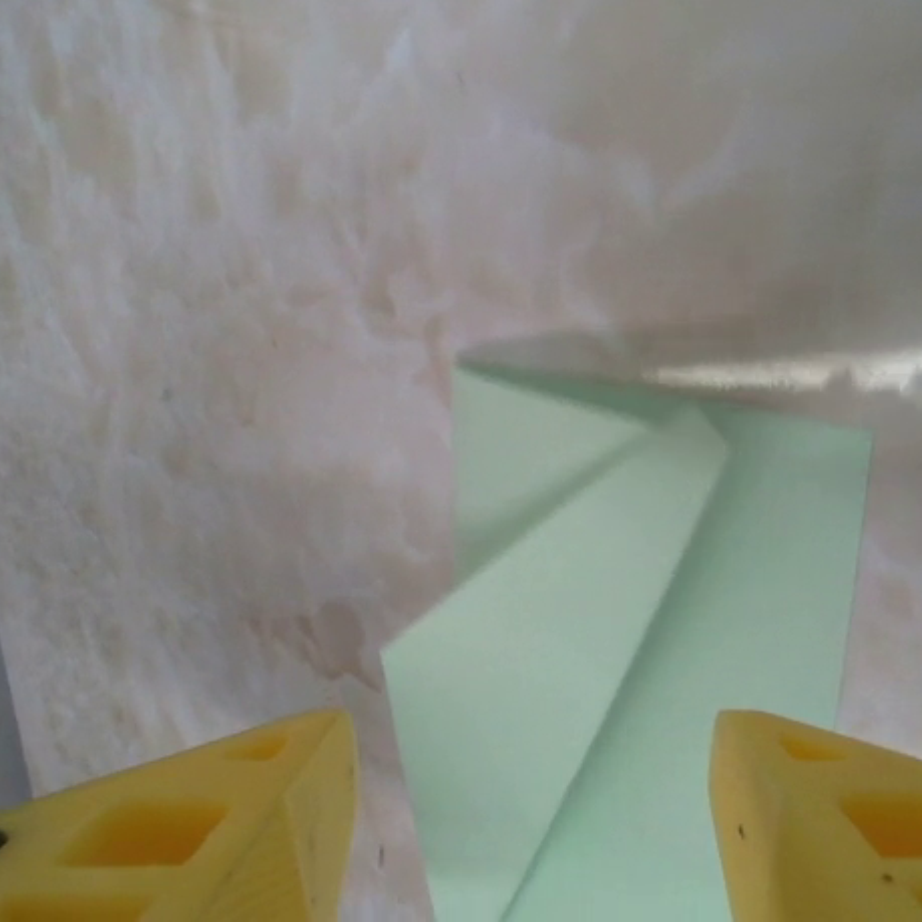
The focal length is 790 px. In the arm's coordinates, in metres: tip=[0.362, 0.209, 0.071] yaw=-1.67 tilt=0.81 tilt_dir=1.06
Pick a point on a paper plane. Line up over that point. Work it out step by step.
Paper plane: pixel (651, 641)
Spot straight below the gripper: (773, 614)
Gap right in the picture ~ -0.025 m
Gap up in the picture ~ -0.013 m
Picture right, in the arm's axes = (cos(yaw), sin(yaw)) = (cos(-1.67), sin(-1.67)) = (-0.099, -0.995)
Picture up, in the arm's axes = (-sin(yaw), cos(yaw)) = (0.995, -0.099)
Move = gap right * picture right + gap up * picture up = -0.025 * (-0.099, -0.995) + (-0.013) * (0.995, -0.099) = (-0.010, 0.026) m
Goal = tip + move = (0.362, 0.209) + (-0.010, 0.026) = (0.352, 0.235) m
Distance to move = sqrt((-0.010)**2 + 0.026**2) = 0.028 m
Lined up already (within 0.02 m)? 0.028 >= 0.02, so no
